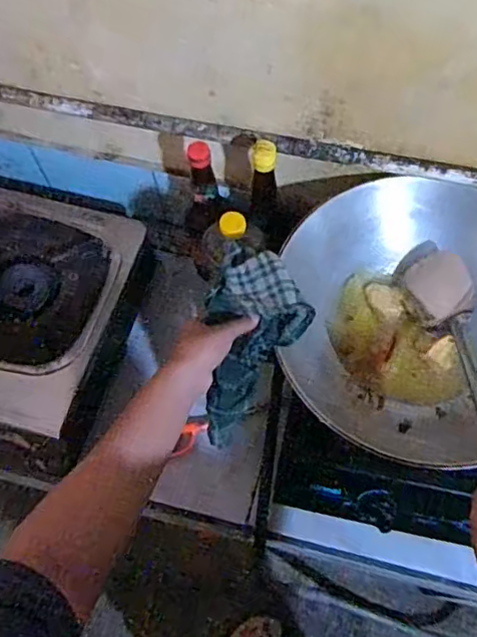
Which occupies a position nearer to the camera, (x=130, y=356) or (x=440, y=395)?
(x=440, y=395)

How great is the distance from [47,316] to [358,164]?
1.596 feet

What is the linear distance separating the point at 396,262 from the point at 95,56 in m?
0.48

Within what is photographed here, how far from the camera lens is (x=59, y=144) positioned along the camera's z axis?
91.4 centimetres

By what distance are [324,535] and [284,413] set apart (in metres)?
0.19

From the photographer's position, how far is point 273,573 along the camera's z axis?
1325mm

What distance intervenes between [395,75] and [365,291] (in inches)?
10.83

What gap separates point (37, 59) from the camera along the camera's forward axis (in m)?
0.78

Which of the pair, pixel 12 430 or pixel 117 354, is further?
pixel 117 354

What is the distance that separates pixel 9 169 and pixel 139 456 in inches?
25.73

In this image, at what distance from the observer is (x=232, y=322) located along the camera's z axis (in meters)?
0.63

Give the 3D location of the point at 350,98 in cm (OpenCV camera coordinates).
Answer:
(13.8, -26.8, 69.1)

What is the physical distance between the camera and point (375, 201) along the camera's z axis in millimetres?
754

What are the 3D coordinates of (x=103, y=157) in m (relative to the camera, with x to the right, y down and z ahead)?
(-0.209, -0.251, 0.917)

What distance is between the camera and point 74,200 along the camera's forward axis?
104.3cm

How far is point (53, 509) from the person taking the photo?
1.672 ft

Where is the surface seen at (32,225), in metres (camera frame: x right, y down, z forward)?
(-0.300, -0.137, 0.869)

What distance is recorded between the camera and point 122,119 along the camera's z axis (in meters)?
0.82

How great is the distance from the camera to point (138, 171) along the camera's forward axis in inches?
36.57

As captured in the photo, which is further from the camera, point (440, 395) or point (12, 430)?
point (12, 430)

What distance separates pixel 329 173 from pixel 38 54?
0.41 m

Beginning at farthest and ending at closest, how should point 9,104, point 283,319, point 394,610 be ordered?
point 394,610 > point 9,104 > point 283,319

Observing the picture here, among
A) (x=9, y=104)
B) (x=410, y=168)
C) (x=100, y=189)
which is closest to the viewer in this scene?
(x=410, y=168)
